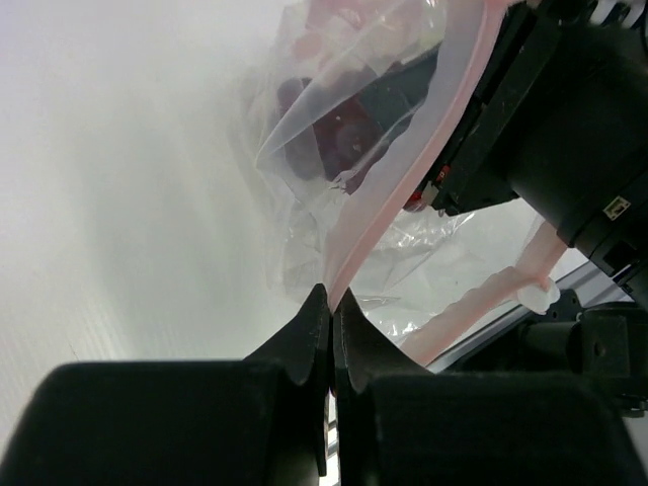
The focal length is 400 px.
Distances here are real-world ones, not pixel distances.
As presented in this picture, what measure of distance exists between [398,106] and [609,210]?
4.48 inches

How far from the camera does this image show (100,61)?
295mm

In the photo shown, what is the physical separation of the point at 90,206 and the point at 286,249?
14.5 cm

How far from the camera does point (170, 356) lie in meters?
0.28

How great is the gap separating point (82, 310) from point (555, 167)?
0.28 metres

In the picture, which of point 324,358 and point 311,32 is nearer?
point 324,358

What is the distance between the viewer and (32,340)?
0.817 ft

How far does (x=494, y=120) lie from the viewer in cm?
13.7

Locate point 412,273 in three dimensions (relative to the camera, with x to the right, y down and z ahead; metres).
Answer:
(0.080, 0.029, 0.381)

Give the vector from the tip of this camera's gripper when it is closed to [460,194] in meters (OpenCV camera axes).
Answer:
(0.051, -0.039, 0.008)

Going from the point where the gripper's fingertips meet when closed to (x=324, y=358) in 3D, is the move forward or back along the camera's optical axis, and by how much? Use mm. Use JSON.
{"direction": "back", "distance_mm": 63}

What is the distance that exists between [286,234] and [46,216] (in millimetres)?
168

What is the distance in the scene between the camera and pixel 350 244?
134 mm

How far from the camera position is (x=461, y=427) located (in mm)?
31

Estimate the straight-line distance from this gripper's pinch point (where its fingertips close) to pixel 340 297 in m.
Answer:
0.02

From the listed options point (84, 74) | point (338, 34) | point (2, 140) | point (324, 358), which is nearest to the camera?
point (324, 358)

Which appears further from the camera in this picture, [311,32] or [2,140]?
[311,32]

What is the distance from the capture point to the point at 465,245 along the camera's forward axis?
0.41m

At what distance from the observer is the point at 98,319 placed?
0.27 m

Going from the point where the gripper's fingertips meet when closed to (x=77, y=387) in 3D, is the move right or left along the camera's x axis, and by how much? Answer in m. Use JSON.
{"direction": "left", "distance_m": 0.022}

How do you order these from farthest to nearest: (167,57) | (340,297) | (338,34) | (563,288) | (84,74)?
1. (563,288)
2. (338,34)
3. (167,57)
4. (84,74)
5. (340,297)

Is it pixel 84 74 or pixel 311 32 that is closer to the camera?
pixel 84 74

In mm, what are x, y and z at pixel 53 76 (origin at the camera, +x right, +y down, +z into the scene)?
(-197, -120, 280)

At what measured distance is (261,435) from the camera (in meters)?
0.03

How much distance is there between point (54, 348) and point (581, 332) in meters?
0.41

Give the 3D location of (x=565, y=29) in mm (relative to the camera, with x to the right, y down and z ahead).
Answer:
(69, -63, 115)

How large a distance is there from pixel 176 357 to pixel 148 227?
9.7cm
